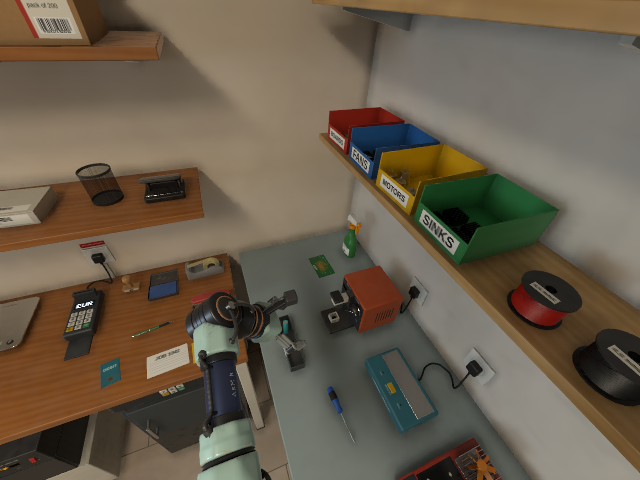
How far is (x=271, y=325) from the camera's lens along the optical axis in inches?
21.80

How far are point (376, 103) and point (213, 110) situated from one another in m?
0.590

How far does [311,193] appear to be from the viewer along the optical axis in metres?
1.286

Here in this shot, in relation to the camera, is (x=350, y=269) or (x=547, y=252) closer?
(x=547, y=252)

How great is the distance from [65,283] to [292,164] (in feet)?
3.439

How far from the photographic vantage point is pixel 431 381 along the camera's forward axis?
3.000 ft

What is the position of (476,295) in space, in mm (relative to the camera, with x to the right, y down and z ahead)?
(274, 97, 481)

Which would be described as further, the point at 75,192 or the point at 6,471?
the point at 6,471

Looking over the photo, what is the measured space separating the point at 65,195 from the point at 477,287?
44.71 inches

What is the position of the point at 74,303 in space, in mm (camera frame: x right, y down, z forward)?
(-922, 239, 1031)

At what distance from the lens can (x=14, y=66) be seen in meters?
0.696

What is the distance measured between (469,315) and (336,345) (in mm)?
452

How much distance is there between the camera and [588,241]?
512 mm

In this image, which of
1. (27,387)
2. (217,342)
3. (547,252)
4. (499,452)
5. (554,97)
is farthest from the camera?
(27,387)

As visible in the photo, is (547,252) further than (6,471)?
No

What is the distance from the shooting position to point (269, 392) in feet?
5.412

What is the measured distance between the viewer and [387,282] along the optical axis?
102.0cm

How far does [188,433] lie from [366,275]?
117.6 cm

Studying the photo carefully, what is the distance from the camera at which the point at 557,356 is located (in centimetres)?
39.4

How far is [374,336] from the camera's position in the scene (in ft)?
3.371

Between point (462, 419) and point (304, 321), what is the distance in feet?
1.934

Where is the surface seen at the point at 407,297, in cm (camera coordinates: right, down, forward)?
(35.6, 23.4, 111.6)

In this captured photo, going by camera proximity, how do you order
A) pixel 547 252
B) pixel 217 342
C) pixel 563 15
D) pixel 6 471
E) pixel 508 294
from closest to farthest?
pixel 563 15
pixel 217 342
pixel 508 294
pixel 547 252
pixel 6 471
